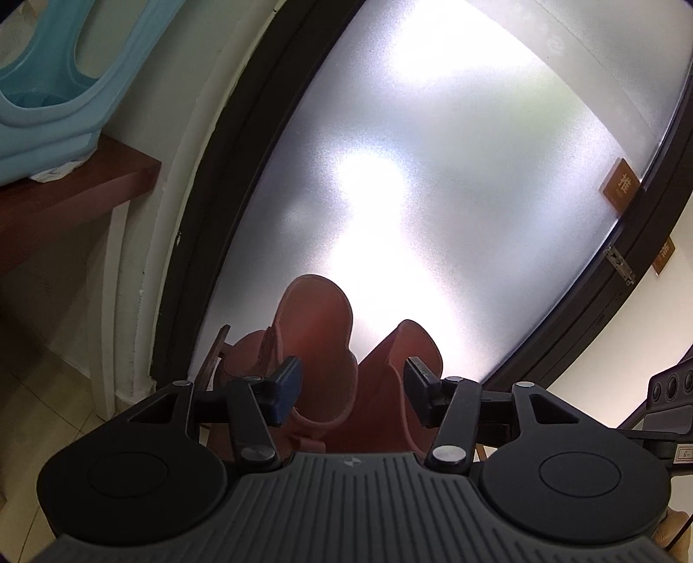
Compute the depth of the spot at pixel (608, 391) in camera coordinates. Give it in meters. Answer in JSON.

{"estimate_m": 0.81}

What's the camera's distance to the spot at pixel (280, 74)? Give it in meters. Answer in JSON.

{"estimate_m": 0.47}

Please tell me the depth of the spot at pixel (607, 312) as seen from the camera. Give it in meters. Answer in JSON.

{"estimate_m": 0.67}

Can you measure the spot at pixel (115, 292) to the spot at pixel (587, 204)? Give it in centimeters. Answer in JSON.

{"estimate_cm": 106}

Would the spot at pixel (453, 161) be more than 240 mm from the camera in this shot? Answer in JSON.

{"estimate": true}

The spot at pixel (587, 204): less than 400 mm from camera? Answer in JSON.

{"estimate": false}

